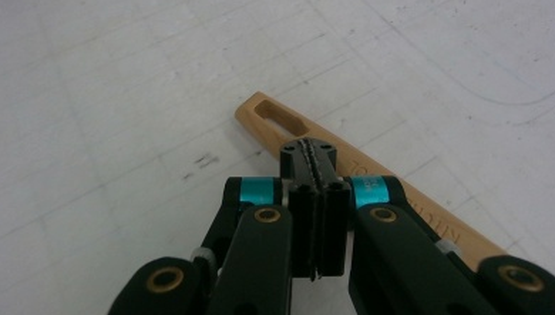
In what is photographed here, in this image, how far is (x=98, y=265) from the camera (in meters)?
0.101

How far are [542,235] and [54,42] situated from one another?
0.220 metres

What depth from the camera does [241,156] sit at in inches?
4.71

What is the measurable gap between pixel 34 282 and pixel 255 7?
0.477ft

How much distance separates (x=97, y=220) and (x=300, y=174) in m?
0.076

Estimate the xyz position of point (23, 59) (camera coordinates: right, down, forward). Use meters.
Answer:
(-0.120, -0.046, 0.142)

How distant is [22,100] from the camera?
13.2 centimetres

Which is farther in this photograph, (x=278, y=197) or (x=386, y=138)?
(x=386, y=138)

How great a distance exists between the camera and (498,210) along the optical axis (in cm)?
11.2

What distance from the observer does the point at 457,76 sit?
0.138 m

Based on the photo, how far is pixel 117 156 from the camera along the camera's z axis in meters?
0.119

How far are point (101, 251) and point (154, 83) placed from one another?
72 millimetres

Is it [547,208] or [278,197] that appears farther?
[547,208]

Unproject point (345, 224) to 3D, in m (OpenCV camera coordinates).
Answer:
(0.017, 0.016, 0.076)

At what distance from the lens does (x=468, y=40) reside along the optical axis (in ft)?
0.481

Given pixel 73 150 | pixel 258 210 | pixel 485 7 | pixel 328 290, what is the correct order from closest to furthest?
pixel 258 210, pixel 328 290, pixel 73 150, pixel 485 7

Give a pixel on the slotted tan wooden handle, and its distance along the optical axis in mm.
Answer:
[347,157], 101 mm

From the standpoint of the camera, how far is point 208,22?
0.151 meters
